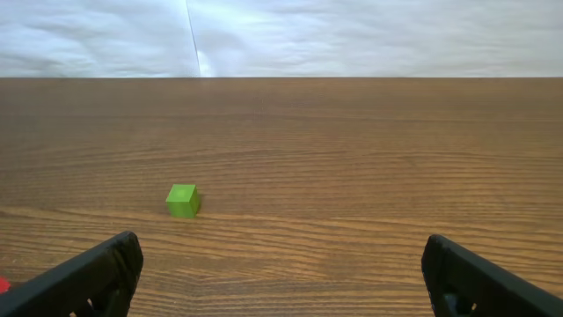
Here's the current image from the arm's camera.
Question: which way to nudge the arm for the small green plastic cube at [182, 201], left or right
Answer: left

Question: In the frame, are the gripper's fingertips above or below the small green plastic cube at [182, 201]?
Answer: below

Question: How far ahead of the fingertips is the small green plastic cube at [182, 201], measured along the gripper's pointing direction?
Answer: 181 mm

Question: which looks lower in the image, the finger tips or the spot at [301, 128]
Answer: the finger tips

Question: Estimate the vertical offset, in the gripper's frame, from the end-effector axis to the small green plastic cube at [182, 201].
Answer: down by 113 mm

